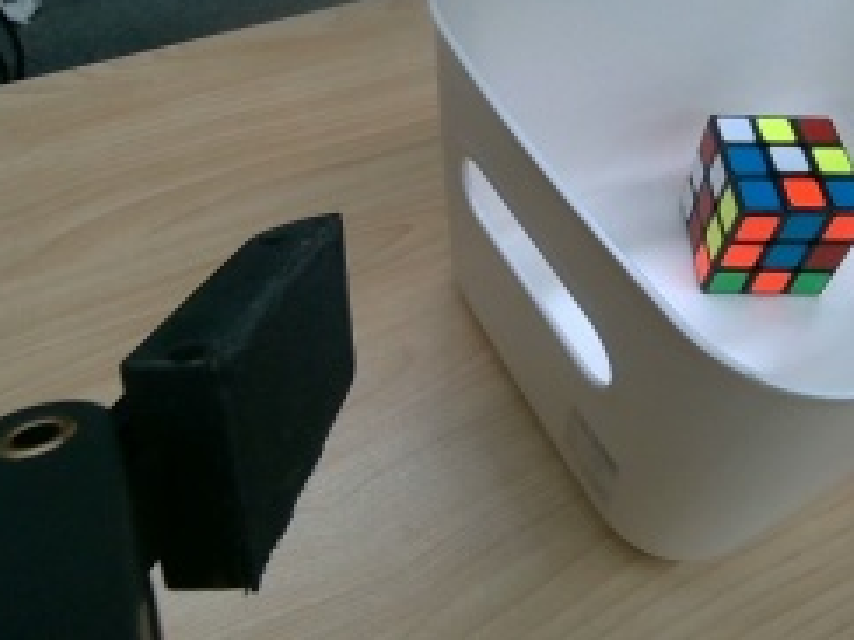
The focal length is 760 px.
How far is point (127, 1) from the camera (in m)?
1.451
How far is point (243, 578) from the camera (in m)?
0.070
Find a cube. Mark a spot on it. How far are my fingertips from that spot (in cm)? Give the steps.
Where the fingertips would meet: pixel (600, 271), depth ≈ 11.4 cm
Cube: pixel (778, 211), depth ≈ 29.7 cm
Forward = object depth − fingertip depth = 29.7 − 11.4 = 18.3 cm
Right of the fingertips ≈ 8.5 cm
Down from the fingertips ≈ -1.1 cm
Distance = √(forward² + right² + down²) = √(18.3² + 8.5² + (-1.1)²) = 20.2 cm
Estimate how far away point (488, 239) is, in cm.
25.2
